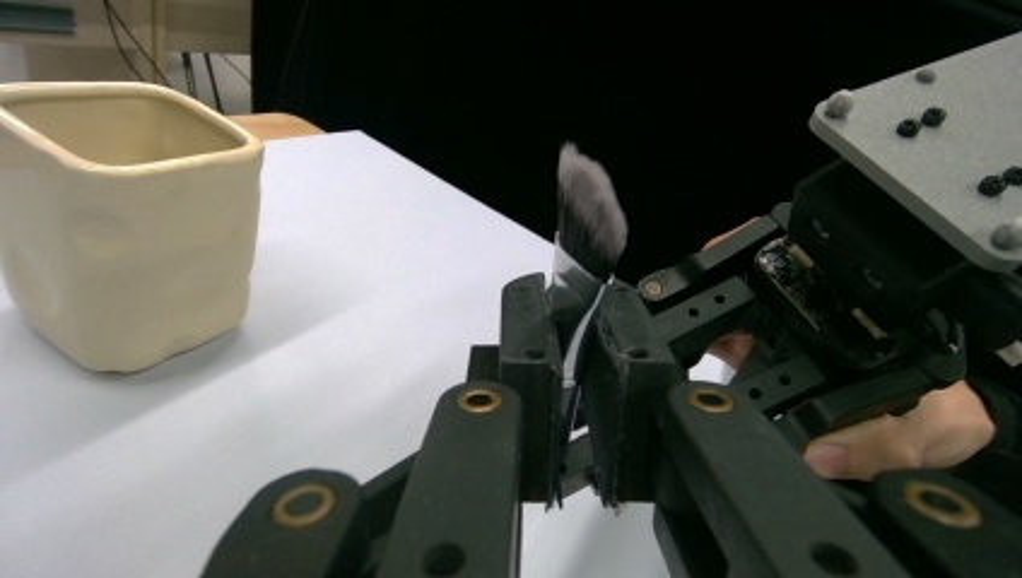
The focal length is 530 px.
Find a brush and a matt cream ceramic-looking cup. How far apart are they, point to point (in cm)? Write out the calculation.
Brush: pixel (577, 273), depth ≈ 8.4 cm
Matt cream ceramic-looking cup: pixel (157, 290), depth ≈ 22.1 cm
Gap in the image plane ≈ 16.1 cm
Depth gap = 22.1 - 8.4 = 13.7 cm
Distance = √(gap in the image plane² + depth gap²) = √(16.1² + 13.7²) = 21.1 cm
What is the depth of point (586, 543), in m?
0.25
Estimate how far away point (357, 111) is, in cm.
117.4
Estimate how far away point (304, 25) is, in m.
1.21
